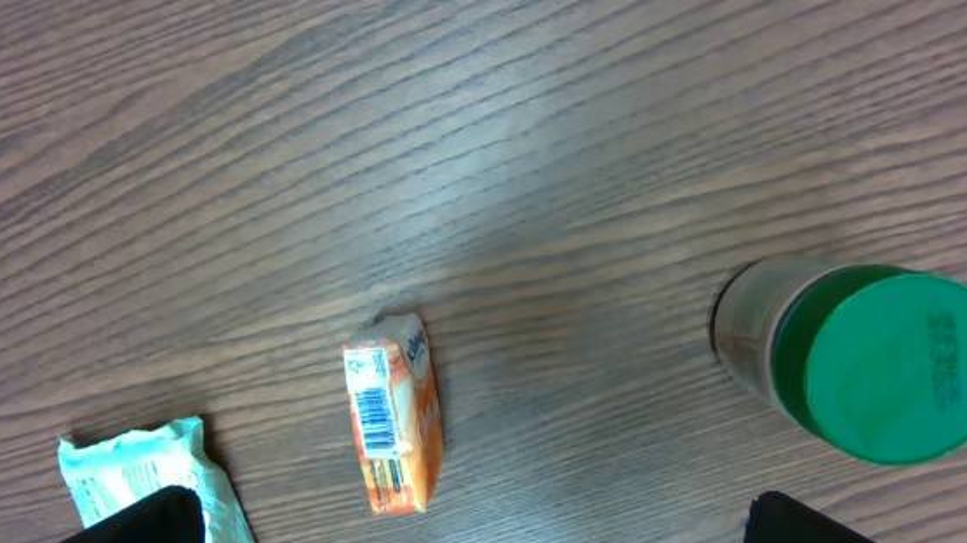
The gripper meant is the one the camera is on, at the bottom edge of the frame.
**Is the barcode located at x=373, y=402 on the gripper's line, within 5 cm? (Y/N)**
N

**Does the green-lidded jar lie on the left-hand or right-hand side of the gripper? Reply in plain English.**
Right!

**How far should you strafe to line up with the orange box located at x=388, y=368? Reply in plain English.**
My estimate is 3.6 cm left.

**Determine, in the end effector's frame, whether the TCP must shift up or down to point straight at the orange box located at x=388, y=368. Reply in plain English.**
The gripper should go down.

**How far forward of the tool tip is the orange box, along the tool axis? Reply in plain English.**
Looks like 11.9 cm.

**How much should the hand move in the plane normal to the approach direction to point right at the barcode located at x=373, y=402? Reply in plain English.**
It's 4.2 cm left and 5.4 cm down.

